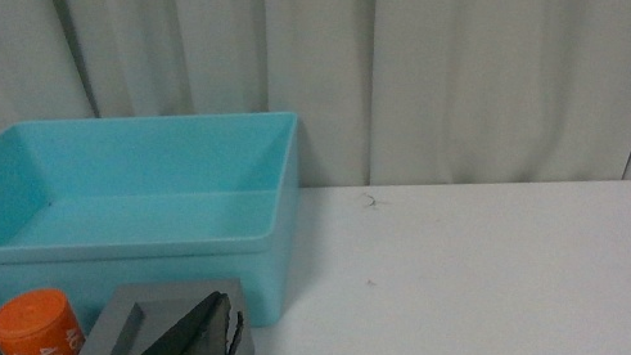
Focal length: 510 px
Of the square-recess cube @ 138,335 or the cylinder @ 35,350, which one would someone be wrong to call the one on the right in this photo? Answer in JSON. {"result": "the cylinder"}
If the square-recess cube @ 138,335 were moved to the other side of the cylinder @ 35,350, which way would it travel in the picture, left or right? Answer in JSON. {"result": "left"}
